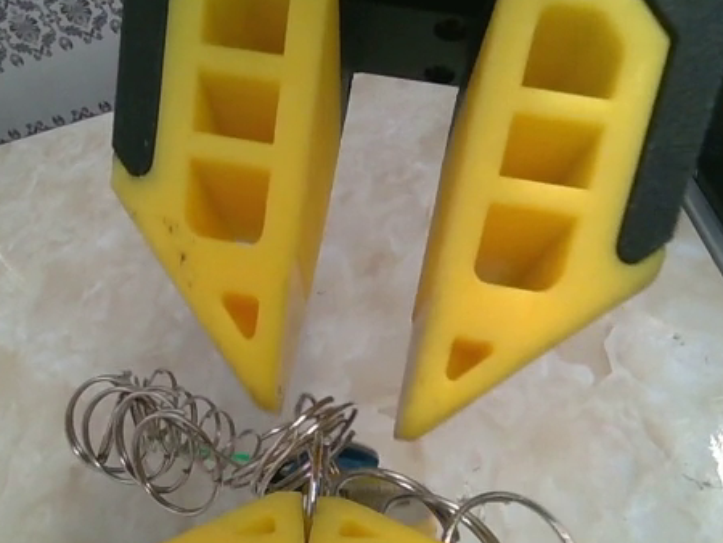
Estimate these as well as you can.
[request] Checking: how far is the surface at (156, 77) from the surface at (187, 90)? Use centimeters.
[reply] Approximately 0.4cm.
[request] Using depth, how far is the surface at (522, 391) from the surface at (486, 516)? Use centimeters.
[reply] Approximately 6.5cm.
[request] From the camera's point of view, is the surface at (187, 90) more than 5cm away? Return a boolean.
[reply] True
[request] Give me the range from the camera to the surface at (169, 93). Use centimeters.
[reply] Approximately 8.0cm.
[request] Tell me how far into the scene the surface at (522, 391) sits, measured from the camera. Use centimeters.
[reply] Approximately 31.5cm.
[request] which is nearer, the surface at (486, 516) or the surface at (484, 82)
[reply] The surface at (484, 82).
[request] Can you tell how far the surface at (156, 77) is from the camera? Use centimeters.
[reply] Approximately 8.0cm.
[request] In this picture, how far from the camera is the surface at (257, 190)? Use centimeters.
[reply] Approximately 8.5cm.
